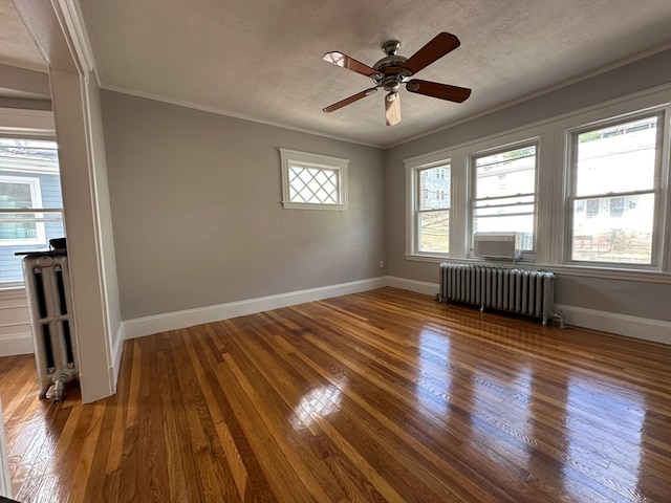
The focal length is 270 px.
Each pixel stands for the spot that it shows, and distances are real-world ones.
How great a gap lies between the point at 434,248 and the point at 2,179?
17.6 ft

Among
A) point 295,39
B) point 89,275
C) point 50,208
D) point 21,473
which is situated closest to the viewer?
point 21,473

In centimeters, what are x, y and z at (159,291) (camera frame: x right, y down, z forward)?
(-207, 48, 322)

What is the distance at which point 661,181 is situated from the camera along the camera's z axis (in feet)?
8.55

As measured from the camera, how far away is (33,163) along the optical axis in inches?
106

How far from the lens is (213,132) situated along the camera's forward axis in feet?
11.4

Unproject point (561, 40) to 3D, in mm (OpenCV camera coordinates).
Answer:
(1919, -1794, 2316)

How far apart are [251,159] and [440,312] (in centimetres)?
336

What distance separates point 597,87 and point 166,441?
190 inches

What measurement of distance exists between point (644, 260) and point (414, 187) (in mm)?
3003

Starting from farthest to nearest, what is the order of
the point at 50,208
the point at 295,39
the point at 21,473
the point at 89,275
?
the point at 50,208
the point at 295,39
the point at 89,275
the point at 21,473

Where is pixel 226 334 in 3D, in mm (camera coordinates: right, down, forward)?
(-1240, 953, 3117)

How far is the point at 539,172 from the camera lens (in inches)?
132

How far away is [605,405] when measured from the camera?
1773mm

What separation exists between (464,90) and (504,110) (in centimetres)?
187

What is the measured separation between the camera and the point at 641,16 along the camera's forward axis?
209 cm

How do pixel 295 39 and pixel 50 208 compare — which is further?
pixel 50 208

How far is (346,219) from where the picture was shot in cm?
484

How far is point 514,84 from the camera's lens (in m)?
3.05

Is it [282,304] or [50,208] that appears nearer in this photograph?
[50,208]

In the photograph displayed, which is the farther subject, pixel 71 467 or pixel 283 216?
pixel 283 216

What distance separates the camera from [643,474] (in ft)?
4.18

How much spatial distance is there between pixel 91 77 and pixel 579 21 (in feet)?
13.2
